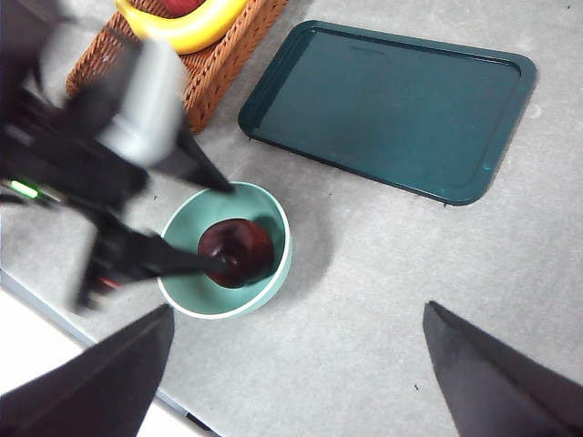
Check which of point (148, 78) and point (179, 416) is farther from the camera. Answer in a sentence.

When point (148, 78) and point (179, 416) are compared by camera distance, the farther is point (179, 416).

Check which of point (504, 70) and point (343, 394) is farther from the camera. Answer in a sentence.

When point (504, 70) and point (343, 394) are compared by camera distance, the farther is point (504, 70).

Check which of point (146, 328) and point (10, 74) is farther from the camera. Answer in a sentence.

When point (146, 328) and point (10, 74) are compared by camera distance, the farther is point (10, 74).

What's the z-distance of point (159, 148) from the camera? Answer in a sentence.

The distance between the lens and point (159, 148) is 22.2 cm.

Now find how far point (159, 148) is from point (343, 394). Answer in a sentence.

Point (343, 394) and point (159, 148) are 22.7 cm apart.

